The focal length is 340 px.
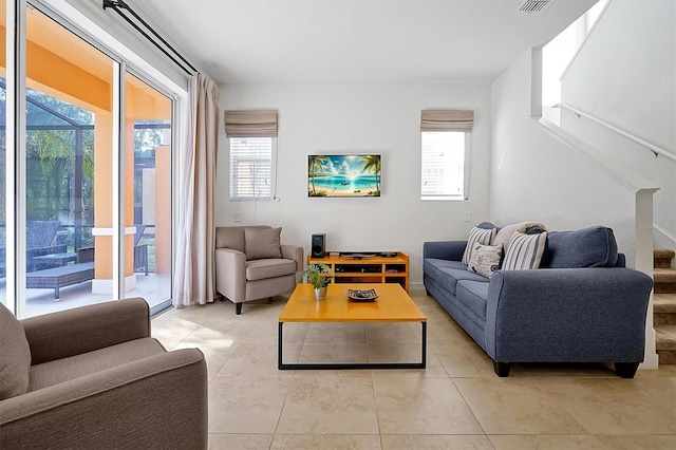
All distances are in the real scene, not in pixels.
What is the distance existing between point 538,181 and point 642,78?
1320 millimetres

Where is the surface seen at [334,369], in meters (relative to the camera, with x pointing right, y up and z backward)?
(-0.02, -0.95, -2.24)

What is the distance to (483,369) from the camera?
2.26 metres

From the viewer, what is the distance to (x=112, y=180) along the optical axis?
2.91 m

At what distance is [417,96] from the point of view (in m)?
4.50

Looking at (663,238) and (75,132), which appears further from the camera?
(663,238)

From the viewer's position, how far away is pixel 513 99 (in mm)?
3938

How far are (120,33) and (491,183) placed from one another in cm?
431

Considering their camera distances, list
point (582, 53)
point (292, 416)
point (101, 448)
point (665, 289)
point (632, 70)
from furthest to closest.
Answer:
point (582, 53)
point (632, 70)
point (665, 289)
point (292, 416)
point (101, 448)

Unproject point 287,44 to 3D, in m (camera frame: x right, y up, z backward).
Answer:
(-0.51, 1.84, -3.46)

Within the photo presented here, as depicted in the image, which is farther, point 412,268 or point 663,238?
point 412,268

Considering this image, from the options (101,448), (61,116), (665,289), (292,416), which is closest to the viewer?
(101,448)

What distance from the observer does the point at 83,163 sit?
2574 mm

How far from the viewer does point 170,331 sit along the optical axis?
9.75 ft

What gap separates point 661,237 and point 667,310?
1017mm

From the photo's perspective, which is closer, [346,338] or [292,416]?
[292,416]

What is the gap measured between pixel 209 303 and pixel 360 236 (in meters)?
2.03

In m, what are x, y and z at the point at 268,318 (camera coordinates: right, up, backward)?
(-0.68, -0.92, -3.34)

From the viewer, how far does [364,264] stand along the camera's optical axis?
13.5 ft

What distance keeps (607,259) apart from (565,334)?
1.83 ft

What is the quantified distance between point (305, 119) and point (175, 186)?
1823mm

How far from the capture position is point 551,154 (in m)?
3.30

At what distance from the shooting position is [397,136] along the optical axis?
4.51 metres
